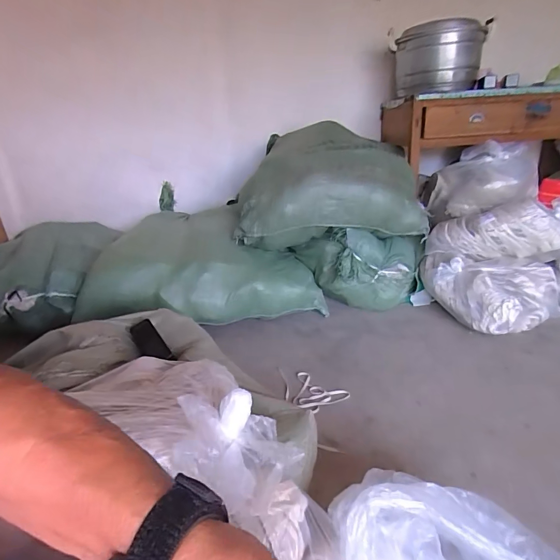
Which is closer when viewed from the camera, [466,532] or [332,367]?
[466,532]

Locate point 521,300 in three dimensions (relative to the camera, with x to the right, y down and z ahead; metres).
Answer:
(0.813, 0.069, 1.247)

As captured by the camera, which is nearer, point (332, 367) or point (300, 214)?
point (332, 367)

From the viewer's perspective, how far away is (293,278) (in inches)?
58.63

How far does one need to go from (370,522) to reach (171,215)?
1822 millimetres

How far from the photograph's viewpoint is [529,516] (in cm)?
67.5

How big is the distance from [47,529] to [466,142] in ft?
6.361

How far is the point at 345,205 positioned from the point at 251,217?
14.37 inches

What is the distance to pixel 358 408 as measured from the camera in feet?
3.226

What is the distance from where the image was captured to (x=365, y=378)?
110.0cm

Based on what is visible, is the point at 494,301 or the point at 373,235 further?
the point at 373,235

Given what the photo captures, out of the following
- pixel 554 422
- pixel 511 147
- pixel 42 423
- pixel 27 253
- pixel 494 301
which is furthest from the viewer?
pixel 511 147

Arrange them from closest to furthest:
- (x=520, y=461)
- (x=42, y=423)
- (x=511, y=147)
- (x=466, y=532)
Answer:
(x=42, y=423) < (x=466, y=532) < (x=520, y=461) < (x=511, y=147)

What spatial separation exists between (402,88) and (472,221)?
768mm

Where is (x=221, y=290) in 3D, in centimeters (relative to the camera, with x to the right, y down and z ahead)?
(-21.4, 3.7, 135.3)

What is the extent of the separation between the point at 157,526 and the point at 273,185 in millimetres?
1414

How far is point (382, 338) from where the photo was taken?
1.342 meters

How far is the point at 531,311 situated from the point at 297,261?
84.2 centimetres

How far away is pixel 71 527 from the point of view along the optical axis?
0.182 metres

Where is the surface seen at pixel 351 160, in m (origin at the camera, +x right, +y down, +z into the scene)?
(0.290, -0.485, 1.502)

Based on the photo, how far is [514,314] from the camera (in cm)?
122.3

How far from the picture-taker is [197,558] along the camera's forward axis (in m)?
0.153

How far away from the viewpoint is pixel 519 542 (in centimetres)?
56.8
